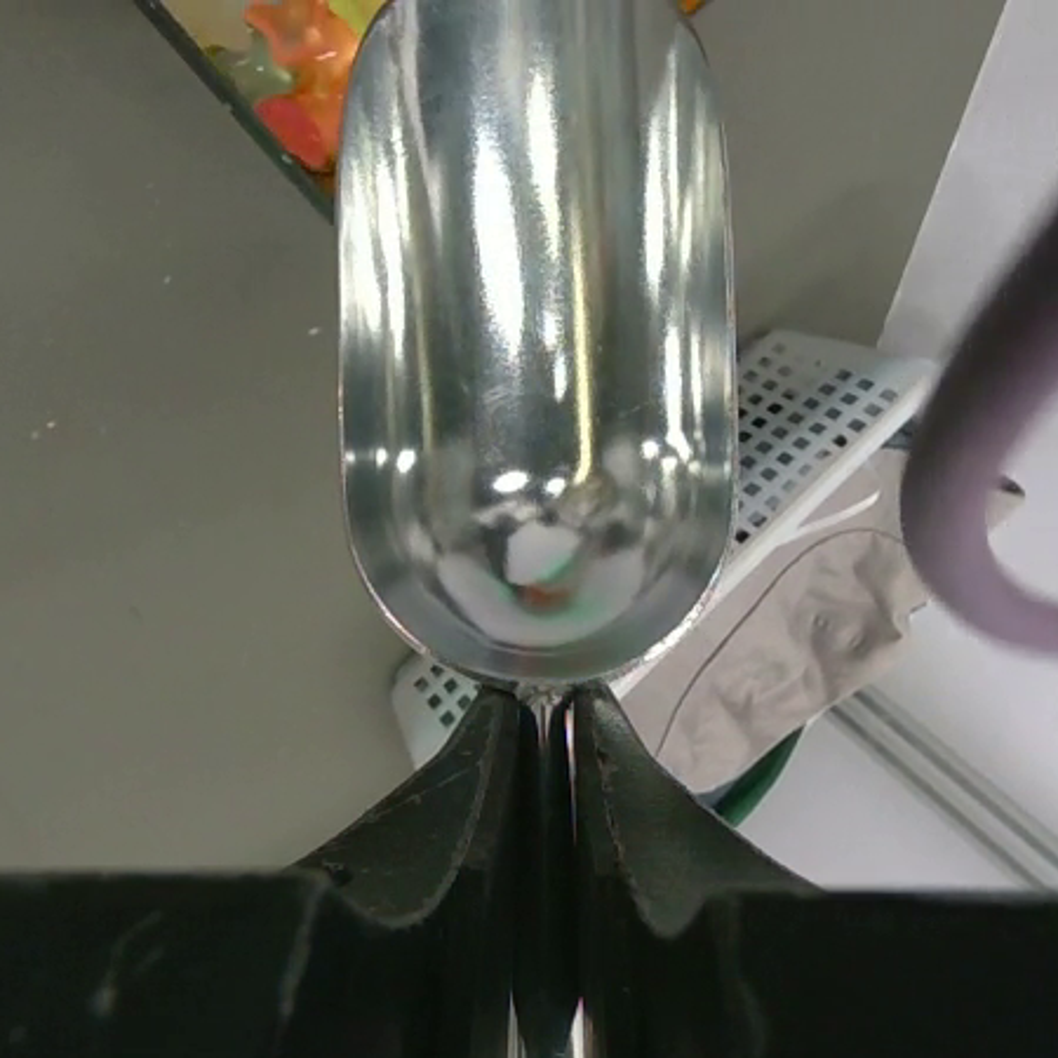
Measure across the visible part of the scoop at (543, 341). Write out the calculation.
True size ≈ 4.9 cm
Edge pixels: (342, 345), (732, 338)
Size in pixels = √((732 - 342)² + (345 - 338)²) = 390 px
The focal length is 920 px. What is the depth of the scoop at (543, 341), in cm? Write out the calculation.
Depth = focal length × true size / size in pixels = 920 × 4.9 / 390 = 11.6 cm
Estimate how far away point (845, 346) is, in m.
0.444
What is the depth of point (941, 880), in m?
0.623
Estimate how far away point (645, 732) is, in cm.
46.2
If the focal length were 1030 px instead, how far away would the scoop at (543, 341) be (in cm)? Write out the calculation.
Depth = focal length × true size / size in pixels = 1030 × 4.9 / 390 = 12.9 cm
